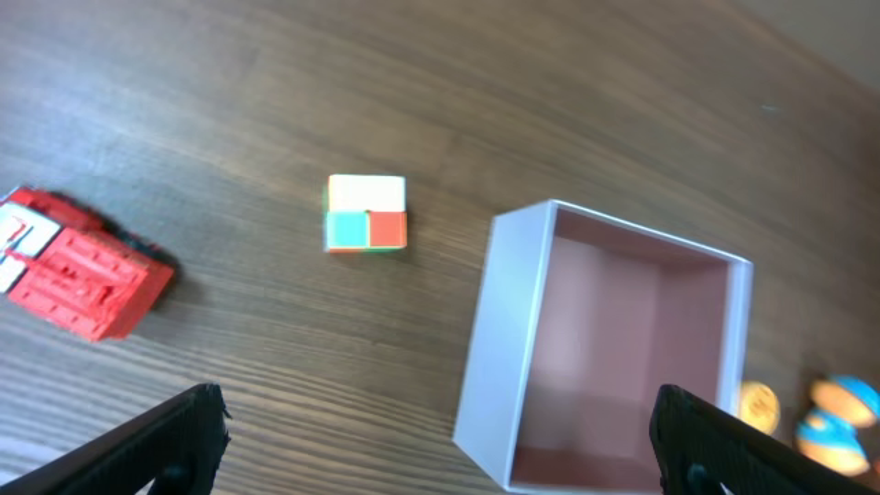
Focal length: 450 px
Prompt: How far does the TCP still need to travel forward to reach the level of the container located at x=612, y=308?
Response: In the pointing direction, the distance still to close between the jaws and the container located at x=612, y=308 is 27.9 cm.

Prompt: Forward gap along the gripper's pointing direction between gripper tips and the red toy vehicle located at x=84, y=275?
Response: The forward offset of the red toy vehicle located at x=84, y=275 from the gripper's fingertips along the gripper's axis is 13.1 cm.

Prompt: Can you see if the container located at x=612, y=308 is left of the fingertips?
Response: no

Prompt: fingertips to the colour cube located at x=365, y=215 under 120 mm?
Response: no

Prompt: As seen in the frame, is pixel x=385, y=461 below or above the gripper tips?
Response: Pixel x=385, y=461 appears below the gripper tips in the frame.

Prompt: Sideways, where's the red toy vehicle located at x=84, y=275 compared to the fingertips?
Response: The left/right displacement of the red toy vehicle located at x=84, y=275 relative to the tool tip is 18.7 cm to the left.

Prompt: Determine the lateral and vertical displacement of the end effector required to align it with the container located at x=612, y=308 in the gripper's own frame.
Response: To line the gripper up with the container located at x=612, y=308 in its own frame, it should move 16.0 cm to the right and 16.2 cm down.

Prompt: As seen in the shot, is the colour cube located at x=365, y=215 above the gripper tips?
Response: Yes.

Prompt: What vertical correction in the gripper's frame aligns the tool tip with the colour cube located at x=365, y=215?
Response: The up/down offset of the colour cube located at x=365, y=215 from the tool axis, in the tool frame, is 4.0 cm down.

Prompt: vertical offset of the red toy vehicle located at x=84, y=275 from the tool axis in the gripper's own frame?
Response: In the gripper frame, the vertical correction needed to align with the red toy vehicle located at x=84, y=275 is 4.3 cm down.

